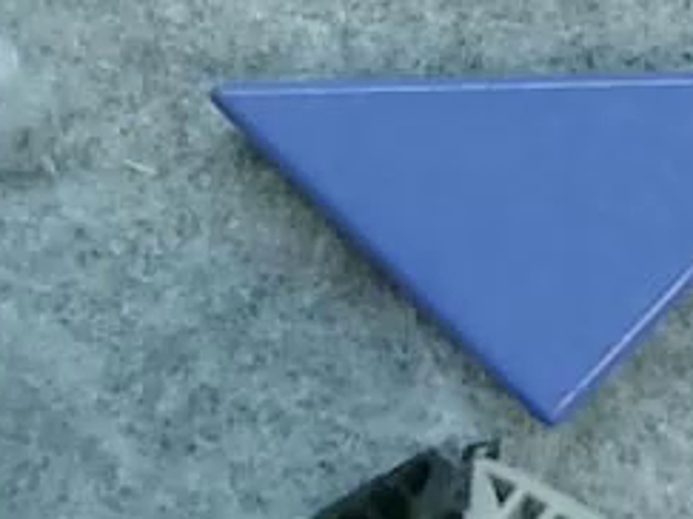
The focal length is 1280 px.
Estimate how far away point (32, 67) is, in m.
0.13
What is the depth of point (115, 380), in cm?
12.8
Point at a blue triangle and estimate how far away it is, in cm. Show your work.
Position in the image: (551, 212)
Endpoints: (545, 77), (551, 422)
Size in the image = √((551 - 545)² + (422 - 77)²) = 345 px
Real size ≈ 3.2 cm
Distance = focal length × real size / size in the image = 1280 × 3.2 / 345 = 11.9 cm
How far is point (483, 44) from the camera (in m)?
0.13
